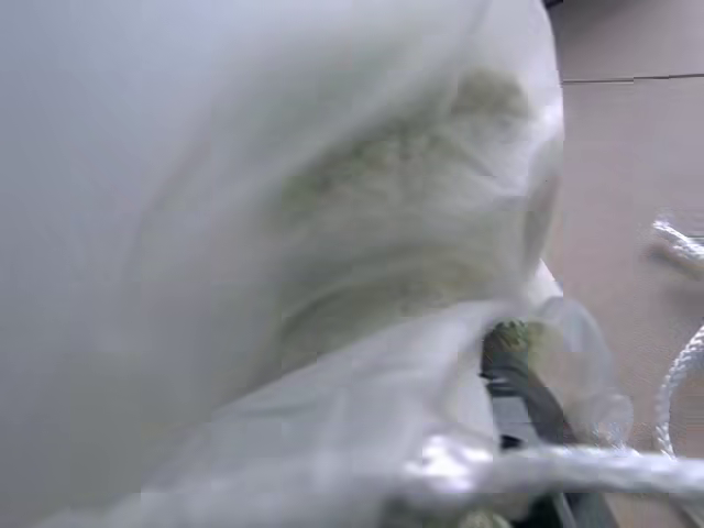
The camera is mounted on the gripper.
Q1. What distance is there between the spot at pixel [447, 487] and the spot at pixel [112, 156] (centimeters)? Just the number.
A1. 13.9

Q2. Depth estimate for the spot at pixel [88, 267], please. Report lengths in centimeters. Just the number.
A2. 13.6

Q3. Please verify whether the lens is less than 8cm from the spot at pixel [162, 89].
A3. No

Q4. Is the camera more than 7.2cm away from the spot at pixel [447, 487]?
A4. Yes

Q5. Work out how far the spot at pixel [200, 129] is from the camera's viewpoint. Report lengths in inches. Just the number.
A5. 5.2

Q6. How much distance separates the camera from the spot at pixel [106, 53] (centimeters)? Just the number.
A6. 13.8

